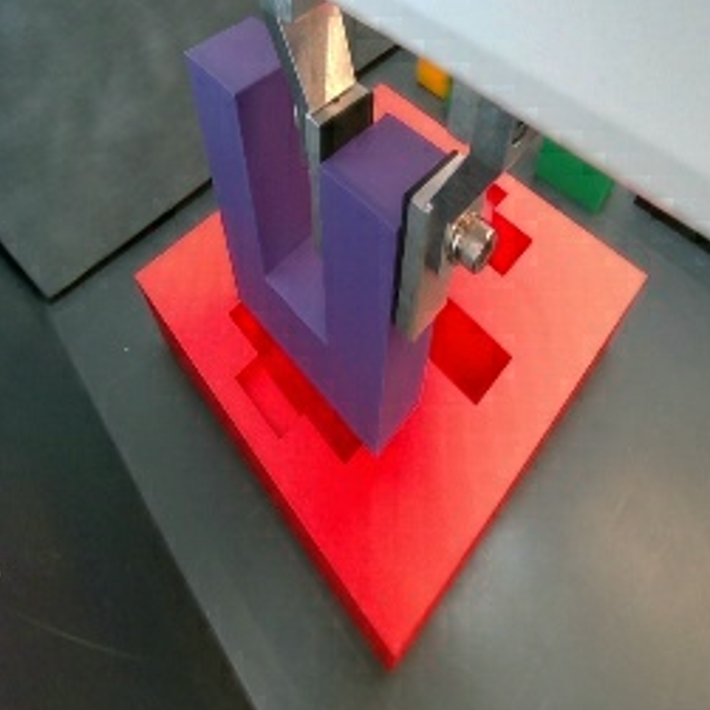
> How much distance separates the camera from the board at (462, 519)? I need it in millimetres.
approximately 210 mm
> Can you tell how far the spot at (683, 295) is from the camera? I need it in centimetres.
approximately 33.5 cm
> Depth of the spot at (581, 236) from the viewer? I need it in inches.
approximately 11.4 in
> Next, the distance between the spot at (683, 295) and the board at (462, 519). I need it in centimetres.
approximately 25.1 cm
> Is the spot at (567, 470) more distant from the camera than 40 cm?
nope
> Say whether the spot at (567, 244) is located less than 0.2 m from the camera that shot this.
nope
